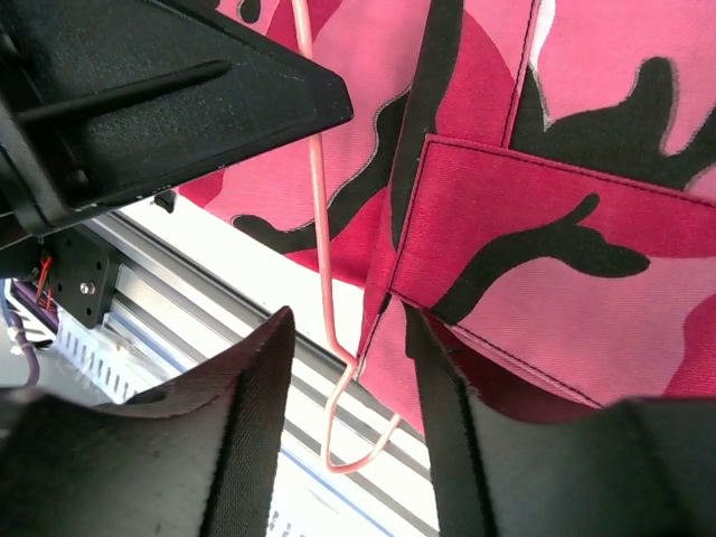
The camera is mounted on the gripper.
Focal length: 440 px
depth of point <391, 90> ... 18.7 cm
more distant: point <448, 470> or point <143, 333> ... point <143, 333>
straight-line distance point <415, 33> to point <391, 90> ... 2.4 cm
